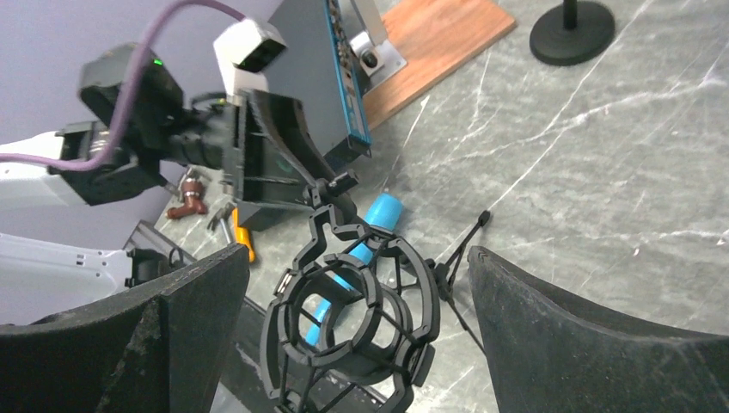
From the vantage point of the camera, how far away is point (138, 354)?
0.080m

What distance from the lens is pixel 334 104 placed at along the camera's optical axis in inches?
21.09

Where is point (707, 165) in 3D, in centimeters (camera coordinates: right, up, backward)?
(37.0, 4.3, -40.6)

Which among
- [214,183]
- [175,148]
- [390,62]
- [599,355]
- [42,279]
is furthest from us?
[214,183]

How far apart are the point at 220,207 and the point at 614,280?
2.155ft

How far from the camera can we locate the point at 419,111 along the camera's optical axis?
0.615m

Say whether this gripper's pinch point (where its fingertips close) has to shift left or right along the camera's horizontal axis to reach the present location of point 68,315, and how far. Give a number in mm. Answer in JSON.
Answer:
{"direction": "left", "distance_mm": 58}

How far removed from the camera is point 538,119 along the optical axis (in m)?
0.516

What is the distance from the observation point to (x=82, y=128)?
354 mm

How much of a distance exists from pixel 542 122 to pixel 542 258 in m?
0.192

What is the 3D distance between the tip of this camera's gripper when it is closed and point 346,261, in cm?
2.5

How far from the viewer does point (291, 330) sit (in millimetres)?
168

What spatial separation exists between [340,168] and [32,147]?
345 mm

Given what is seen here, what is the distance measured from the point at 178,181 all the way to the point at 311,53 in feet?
1.374

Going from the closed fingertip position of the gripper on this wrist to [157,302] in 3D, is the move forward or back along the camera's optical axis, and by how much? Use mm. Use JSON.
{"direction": "back", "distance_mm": 62}

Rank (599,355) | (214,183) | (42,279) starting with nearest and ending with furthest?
(599,355) < (42,279) < (214,183)

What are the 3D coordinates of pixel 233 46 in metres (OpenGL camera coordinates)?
(-0.118, 0.135, -0.318)

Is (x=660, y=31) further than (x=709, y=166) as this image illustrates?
Yes

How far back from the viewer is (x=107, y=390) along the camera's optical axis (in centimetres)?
7.1

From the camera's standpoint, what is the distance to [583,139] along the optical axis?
477 mm

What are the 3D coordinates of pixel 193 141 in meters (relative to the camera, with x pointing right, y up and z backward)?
(-0.166, 0.059, -0.348)

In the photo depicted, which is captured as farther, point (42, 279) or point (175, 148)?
point (42, 279)

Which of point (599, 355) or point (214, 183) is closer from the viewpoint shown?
point (599, 355)

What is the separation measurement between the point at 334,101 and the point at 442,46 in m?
0.228

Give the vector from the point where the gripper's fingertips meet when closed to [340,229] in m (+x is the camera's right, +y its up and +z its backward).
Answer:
(-0.011, 0.005, -0.057)

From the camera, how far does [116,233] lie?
81.1 centimetres
